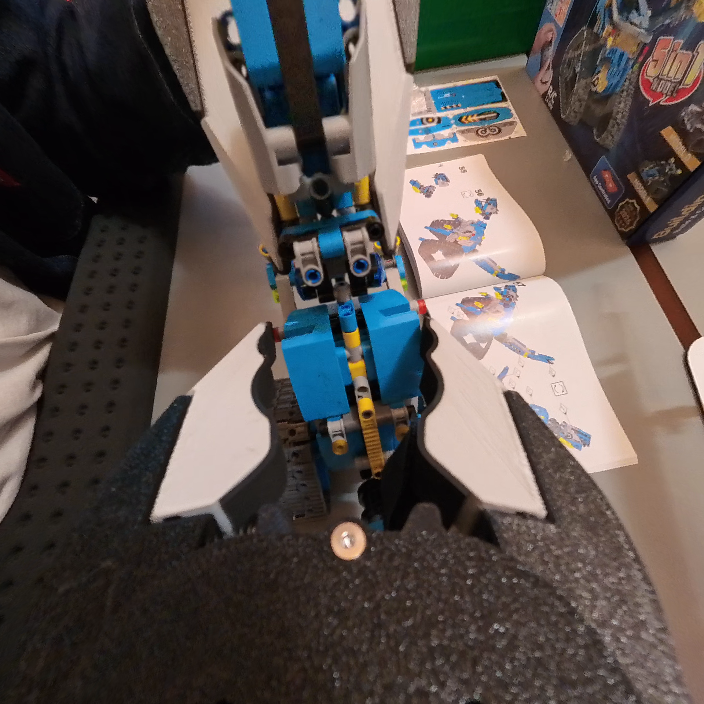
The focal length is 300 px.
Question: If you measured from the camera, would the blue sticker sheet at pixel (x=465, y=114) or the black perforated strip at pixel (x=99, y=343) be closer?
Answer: Pretty sure it's the black perforated strip.

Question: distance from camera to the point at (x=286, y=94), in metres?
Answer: Roughly 0.079 metres from the viewpoint.

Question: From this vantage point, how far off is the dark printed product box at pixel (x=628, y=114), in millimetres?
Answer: It's about 279 millimetres away.

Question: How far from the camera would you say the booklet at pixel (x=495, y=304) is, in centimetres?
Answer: I'd estimate 28.2 centimetres.

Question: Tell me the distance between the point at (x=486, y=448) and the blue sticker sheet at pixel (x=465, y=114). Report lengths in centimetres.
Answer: Around 49.1 centimetres.

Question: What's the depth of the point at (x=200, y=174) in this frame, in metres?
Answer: About 0.396 metres from the camera.

